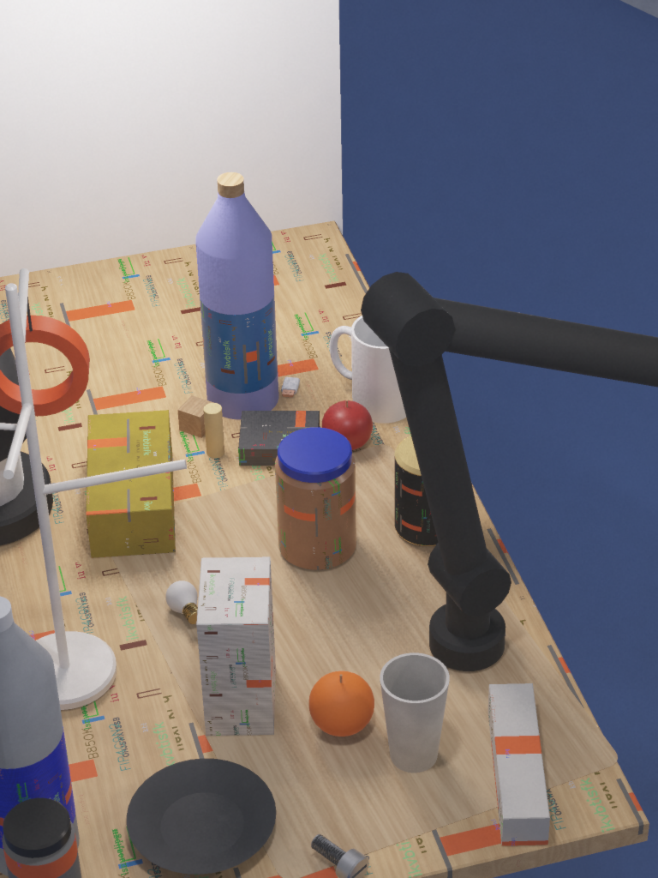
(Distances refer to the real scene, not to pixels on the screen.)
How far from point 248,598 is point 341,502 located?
24.1 cm

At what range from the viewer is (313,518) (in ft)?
7.139

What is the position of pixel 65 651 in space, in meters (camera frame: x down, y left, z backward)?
(0.219, 0.272, -2.087)

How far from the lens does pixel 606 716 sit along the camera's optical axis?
332.8cm

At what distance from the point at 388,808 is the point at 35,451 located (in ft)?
1.591

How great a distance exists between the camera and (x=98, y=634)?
2160 millimetres

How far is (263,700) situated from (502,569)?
27.3cm

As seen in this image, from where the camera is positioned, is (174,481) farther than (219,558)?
Yes

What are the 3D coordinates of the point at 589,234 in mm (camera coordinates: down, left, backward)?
(-448, -573, -4442)

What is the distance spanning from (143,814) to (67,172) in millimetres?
989

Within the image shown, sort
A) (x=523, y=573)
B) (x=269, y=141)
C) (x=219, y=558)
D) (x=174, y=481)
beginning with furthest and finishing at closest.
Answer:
(x=523, y=573) → (x=269, y=141) → (x=174, y=481) → (x=219, y=558)

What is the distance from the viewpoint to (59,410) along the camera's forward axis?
200.8 centimetres

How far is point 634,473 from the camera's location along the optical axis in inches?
149.88

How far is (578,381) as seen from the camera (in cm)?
403.0

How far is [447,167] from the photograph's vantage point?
4670 mm

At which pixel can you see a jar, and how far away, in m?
[40,841], 1.752 m

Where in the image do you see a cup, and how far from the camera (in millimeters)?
(414,709), 1929 millimeters

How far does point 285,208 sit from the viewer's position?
108.15 inches

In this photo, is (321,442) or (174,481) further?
(174,481)
